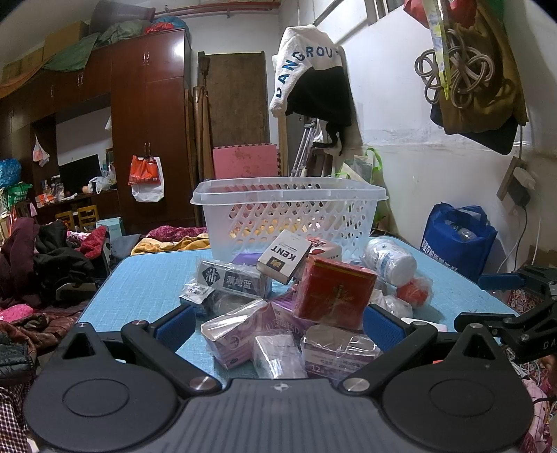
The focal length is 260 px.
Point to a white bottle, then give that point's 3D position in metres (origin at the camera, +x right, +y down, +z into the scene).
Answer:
(390,260), at (0.127, 0.014, 0.276)

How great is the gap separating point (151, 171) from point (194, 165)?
48.1cm

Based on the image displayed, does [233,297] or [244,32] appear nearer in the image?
[233,297]

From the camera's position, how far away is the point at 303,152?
196.7 centimetres

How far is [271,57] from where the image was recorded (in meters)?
2.492

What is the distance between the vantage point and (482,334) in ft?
0.222

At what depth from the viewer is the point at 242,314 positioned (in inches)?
8.67

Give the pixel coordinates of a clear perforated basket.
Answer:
(289, 213)

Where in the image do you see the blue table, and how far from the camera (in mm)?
(139,286), 349 mm

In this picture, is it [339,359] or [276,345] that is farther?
[276,345]

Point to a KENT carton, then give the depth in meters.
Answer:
(284, 256), 0.268 meters

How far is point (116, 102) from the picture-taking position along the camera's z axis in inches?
74.19

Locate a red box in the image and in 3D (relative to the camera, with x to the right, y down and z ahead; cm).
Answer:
(334, 289), at (4.3, 3.2, 19.5)

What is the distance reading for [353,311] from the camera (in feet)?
0.652

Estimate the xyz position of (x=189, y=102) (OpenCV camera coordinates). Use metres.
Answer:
(-0.907, -1.476, 2.248)

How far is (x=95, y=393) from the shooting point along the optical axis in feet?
0.153

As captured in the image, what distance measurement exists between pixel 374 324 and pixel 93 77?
10.036 ft

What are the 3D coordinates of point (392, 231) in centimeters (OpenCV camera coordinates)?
(54.9, -7.6, 117.3)

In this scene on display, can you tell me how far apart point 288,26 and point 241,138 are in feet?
4.823

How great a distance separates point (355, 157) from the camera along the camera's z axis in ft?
4.132

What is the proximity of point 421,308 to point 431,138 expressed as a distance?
0.810 metres

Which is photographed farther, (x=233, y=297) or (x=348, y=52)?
(x=348, y=52)
